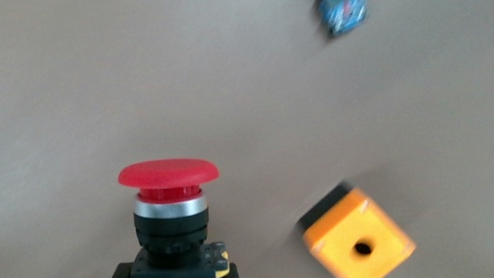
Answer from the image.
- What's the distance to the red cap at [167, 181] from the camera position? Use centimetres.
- around 13.4 centimetres
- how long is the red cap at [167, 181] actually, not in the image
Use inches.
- around 1.5 inches
